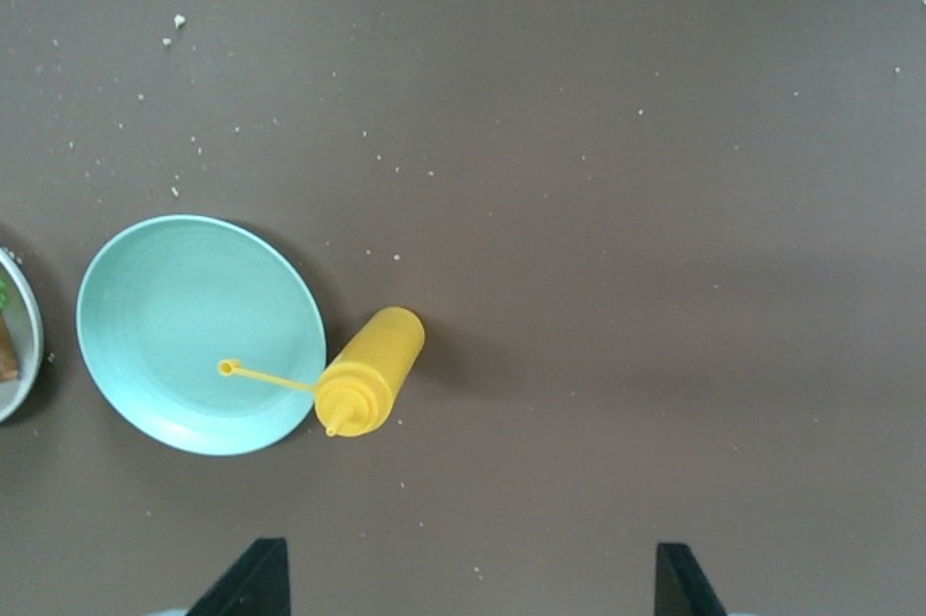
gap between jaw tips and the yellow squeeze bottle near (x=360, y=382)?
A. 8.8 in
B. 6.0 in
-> A. 8.8 in
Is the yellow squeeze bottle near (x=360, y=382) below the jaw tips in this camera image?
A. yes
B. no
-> B. no
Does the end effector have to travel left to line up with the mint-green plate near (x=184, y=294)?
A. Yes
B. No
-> A. Yes
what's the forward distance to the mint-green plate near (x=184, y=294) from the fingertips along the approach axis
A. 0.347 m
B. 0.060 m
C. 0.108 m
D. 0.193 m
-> A. 0.347 m
